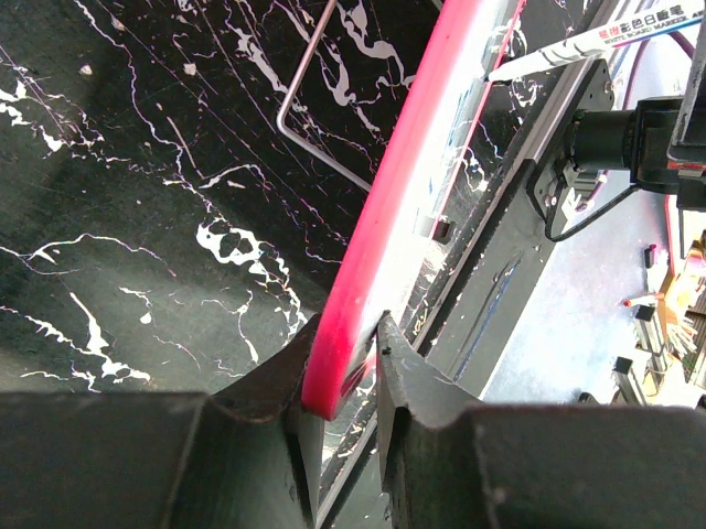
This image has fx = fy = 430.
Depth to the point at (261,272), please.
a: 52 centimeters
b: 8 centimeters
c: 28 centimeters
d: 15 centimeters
c
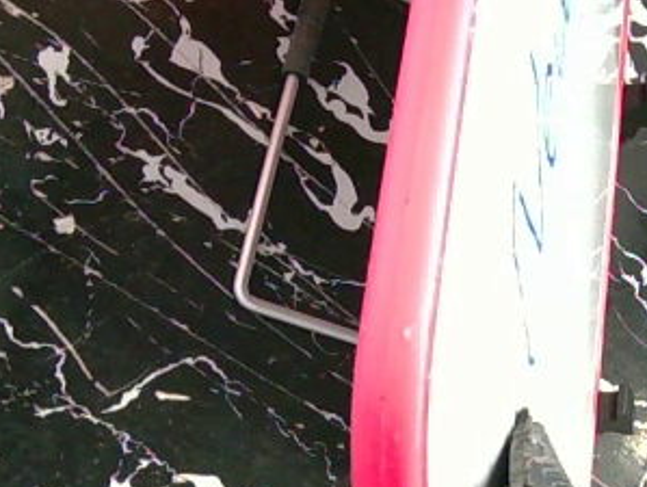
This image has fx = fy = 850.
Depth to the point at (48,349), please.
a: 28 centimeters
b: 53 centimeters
a
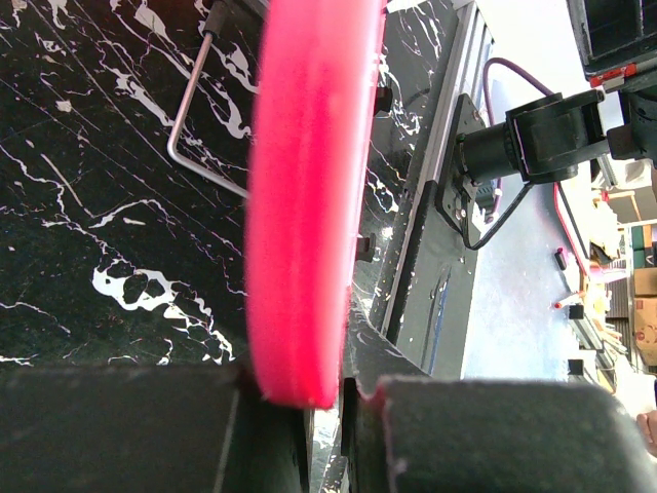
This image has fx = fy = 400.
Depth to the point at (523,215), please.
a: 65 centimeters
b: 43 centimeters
a
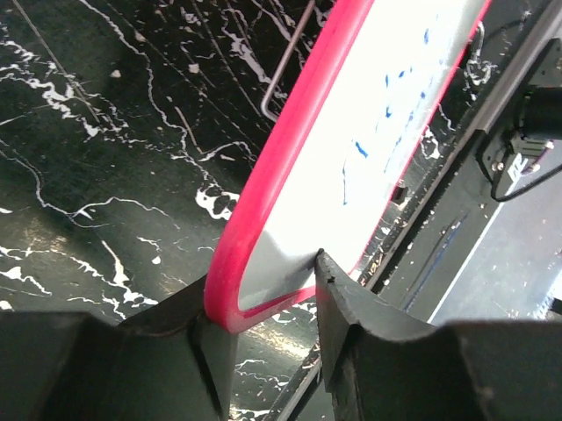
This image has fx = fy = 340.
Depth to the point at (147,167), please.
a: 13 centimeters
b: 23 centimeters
b
